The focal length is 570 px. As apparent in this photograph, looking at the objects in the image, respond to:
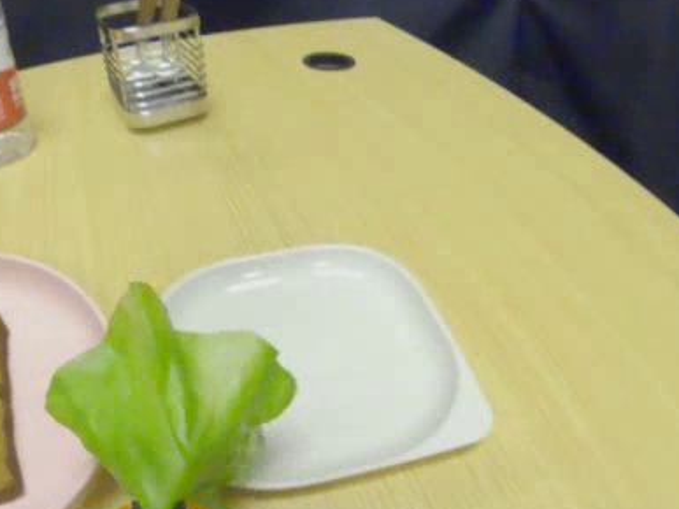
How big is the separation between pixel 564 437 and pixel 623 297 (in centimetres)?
13.2

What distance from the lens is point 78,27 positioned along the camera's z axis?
0.68 m

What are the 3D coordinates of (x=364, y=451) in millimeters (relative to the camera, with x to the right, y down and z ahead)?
(14, 95, 228)

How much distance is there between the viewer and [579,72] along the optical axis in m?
0.84

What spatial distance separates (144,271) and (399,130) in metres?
0.27

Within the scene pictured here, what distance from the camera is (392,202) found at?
1.286 ft

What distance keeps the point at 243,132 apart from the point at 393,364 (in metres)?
0.28

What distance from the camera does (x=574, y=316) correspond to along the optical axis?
0.31 meters

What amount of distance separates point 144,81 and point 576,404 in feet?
1.34

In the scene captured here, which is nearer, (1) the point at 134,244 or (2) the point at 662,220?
(1) the point at 134,244

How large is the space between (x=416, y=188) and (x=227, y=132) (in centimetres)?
17.1

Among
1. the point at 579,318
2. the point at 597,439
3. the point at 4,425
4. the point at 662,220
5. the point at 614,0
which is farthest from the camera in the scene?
the point at 614,0

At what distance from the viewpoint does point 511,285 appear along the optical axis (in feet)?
1.09

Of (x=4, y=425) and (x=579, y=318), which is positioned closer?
(x=4, y=425)

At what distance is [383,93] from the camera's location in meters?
0.53

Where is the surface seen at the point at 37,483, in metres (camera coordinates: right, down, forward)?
(-0.121, 0.113, 0.196)

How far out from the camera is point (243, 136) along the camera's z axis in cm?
45.7

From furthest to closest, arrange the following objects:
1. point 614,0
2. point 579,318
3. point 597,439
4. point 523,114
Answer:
point 614,0 > point 523,114 > point 579,318 > point 597,439

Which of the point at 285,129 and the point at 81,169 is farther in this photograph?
the point at 285,129

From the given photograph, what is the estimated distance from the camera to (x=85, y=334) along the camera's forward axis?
0.25 metres

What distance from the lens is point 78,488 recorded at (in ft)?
0.59

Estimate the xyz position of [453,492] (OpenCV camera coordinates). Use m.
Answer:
(0.054, 0.112, 0.217)

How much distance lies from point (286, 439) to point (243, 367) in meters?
0.09
